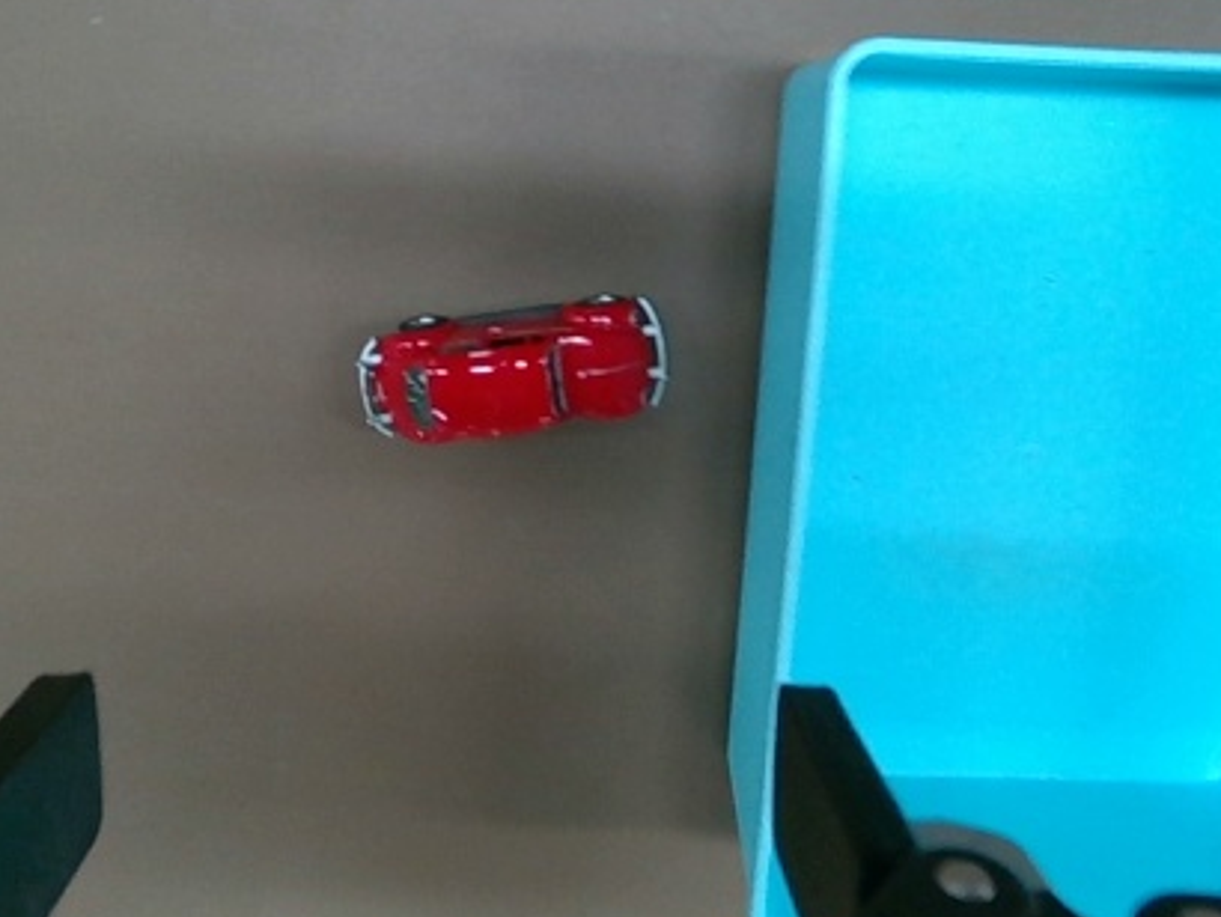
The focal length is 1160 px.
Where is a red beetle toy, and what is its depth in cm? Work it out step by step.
Position in the image: (519, 370)
Edge pixels: (363, 387), (664, 352)
Span in pixels = sqrt((664 - 363)^2 + (387 - 352)^2) = 303 px
Real span: about 11.6 cm
Distance from the camera = focal length * real span / span in pixels = 1160 * 11.6 / 303 = 44.4 cm
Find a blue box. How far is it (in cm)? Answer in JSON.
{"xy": [1106, 519], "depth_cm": 46.8}
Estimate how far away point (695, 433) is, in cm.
46.3
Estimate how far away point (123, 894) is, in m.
0.51
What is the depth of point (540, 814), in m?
0.50
